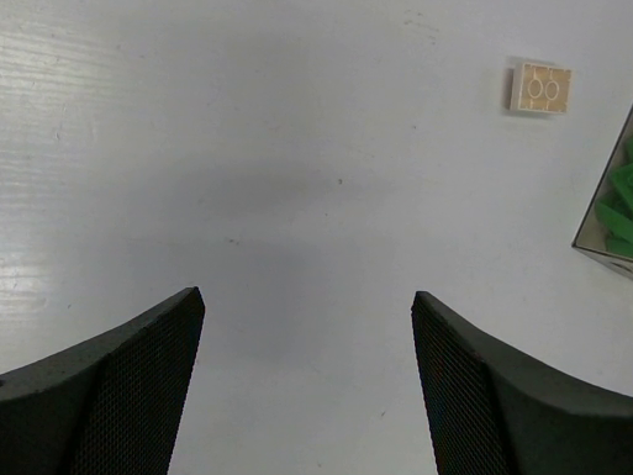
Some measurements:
[INFO] point (124,455) range from camera: 3.8 in
[INFO] point (393,112) depth (from camera): 12.2 in
[INFO] 3D distance between point (79,47) and point (564,307): 15.9 in
[INFO] more distant of point (79,47) / point (116,332): Point (79,47)
[INFO] less depth (point (154,119) vs point (564,307)): Point (154,119)
